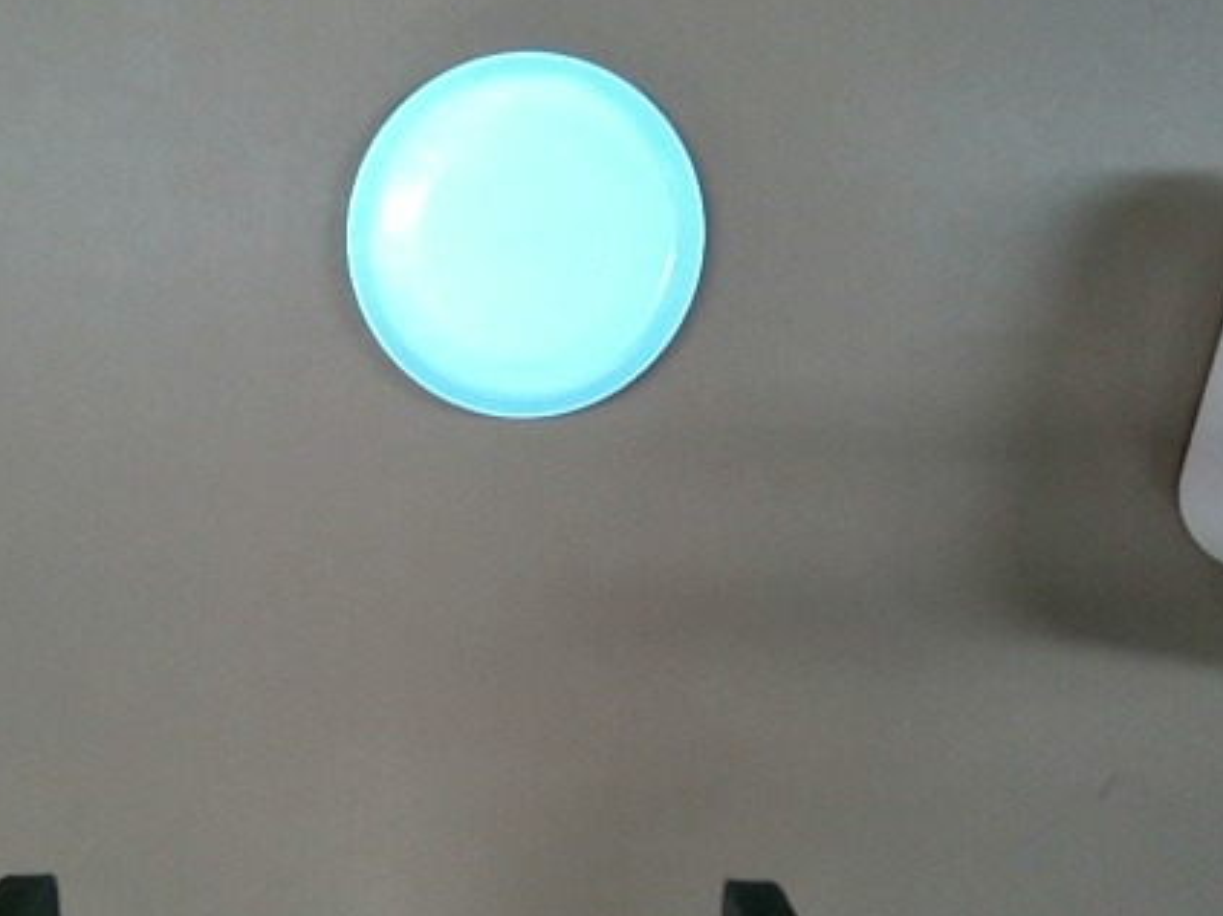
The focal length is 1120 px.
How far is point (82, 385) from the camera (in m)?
0.625
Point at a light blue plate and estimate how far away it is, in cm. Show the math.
Pixel: (524, 206)
Endpoints: (526, 53), (526, 417)
Apparent span = 417 - 53 = 364 px
Physical span: about 18.6 cm
Distance = focal length * physical span / apparent span = 1120 * 18.6 / 364 = 57.2 cm
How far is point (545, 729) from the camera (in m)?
0.654
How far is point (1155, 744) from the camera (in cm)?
63.8
